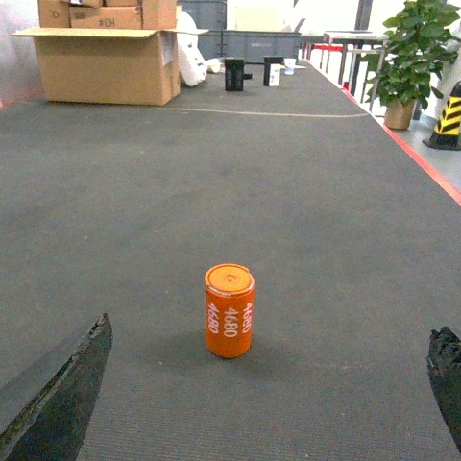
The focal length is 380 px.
| tool tip to the orange cap (centimetres) | 23.8 |
